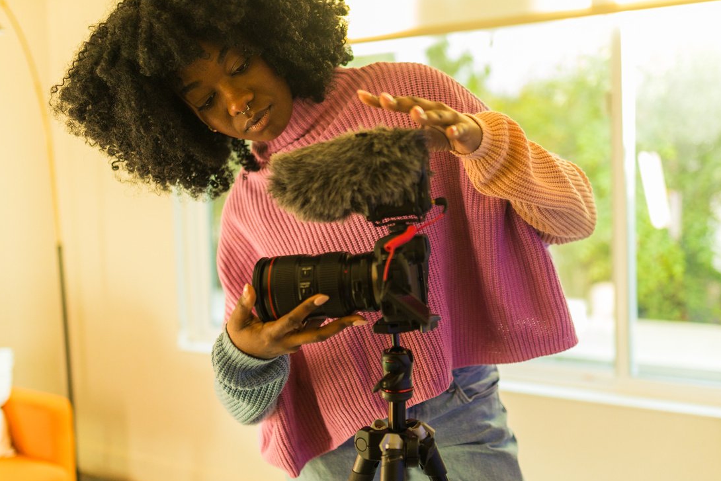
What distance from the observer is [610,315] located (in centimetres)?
254

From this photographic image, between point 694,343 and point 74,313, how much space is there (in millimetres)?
2495

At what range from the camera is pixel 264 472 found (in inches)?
111

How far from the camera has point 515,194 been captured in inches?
40.1

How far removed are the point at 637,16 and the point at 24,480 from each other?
2.26 m

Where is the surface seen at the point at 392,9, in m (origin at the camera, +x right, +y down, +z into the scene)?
(0.10, -0.74, 2.38)

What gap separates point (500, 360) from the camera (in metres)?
1.26

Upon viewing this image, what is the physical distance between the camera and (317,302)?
39.4 inches

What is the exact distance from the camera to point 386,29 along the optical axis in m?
2.40

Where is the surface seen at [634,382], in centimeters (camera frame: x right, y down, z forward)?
(81, 42, 220)

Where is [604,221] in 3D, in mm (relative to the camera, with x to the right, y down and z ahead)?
(793, -60, 2420)

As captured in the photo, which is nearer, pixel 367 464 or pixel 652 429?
pixel 367 464

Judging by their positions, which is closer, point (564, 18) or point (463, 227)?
point (463, 227)

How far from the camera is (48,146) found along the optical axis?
116 inches

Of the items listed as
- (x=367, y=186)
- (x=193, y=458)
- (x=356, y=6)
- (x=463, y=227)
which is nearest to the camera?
(x=367, y=186)

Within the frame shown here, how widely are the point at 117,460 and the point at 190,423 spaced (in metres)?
0.48

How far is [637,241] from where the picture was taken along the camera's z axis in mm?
2282

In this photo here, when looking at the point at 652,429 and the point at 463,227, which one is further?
the point at 652,429

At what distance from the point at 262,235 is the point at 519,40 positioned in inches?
55.4

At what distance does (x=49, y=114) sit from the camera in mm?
3159

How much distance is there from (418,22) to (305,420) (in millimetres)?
1417

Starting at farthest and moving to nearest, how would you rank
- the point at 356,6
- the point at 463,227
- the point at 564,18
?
the point at 356,6, the point at 564,18, the point at 463,227

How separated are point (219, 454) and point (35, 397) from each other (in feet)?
2.39
